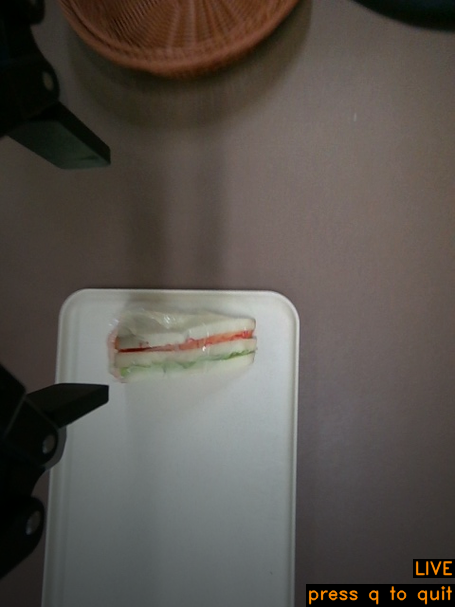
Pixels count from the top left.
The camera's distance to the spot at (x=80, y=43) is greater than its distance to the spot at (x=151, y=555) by 6.6 centimetres.
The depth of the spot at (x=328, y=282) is 38.1 centimetres.
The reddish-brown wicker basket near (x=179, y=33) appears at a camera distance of 41.4 centimetres.
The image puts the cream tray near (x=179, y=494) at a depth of 38.3 centimetres.
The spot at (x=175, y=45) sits 41.3 centimetres from the camera.
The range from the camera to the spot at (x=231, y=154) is 40.8 centimetres.
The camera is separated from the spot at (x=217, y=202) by 40.6 centimetres.
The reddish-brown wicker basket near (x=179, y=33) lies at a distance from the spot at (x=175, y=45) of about 1.4 centimetres.
